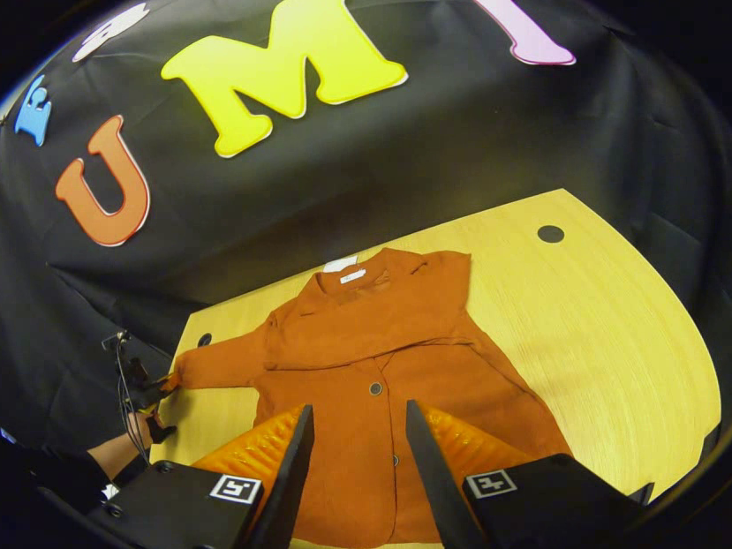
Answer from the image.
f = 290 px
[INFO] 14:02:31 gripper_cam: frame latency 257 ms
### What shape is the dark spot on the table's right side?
Round, looking oval at this angle

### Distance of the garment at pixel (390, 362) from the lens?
About 42.1 cm

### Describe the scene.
A rust-coloured buttoned jacket lies on a pale wooden table, seen through a wide-angle camera between two gripper jaws. Behind the table hangs a black cloth decorated with large colourful letters. At the left, a hand is holding another device near the end of a sleeve.

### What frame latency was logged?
257 ms

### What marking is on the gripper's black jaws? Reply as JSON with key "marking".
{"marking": "square black-and-white fiducial tags"}

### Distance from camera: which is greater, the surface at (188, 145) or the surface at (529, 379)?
The surface at (188, 145)

